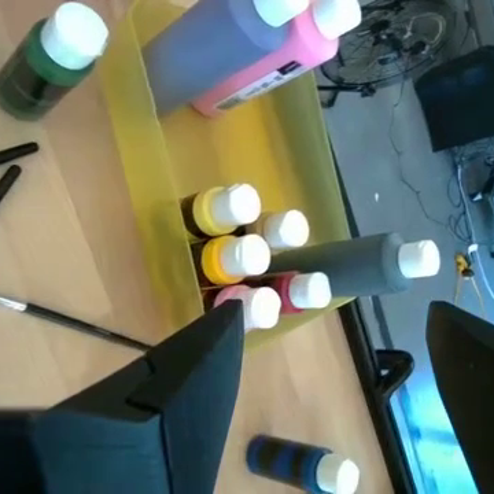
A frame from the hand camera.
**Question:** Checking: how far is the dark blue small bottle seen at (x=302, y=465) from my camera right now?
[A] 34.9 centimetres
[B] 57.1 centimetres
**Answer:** [A] 34.9 centimetres

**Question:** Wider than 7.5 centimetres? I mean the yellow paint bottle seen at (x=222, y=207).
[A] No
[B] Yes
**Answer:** [A] No

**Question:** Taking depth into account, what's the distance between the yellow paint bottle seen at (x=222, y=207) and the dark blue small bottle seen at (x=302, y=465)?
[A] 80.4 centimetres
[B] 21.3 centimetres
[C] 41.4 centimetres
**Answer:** [B] 21.3 centimetres

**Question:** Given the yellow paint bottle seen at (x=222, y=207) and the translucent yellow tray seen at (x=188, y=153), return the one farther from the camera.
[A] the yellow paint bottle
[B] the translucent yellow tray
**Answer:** [B] the translucent yellow tray

